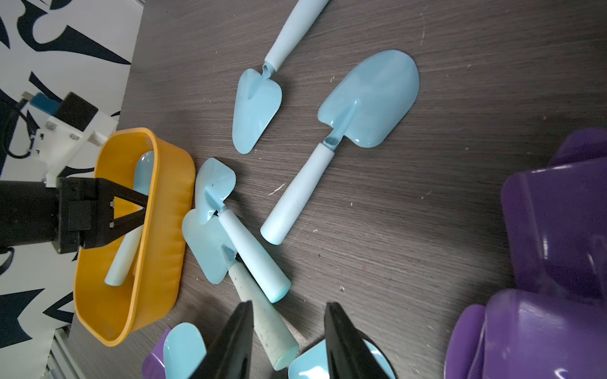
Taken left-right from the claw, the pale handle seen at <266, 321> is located 2.4 centimeters left.
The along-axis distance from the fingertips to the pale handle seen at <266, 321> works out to 5.8 centimeters.
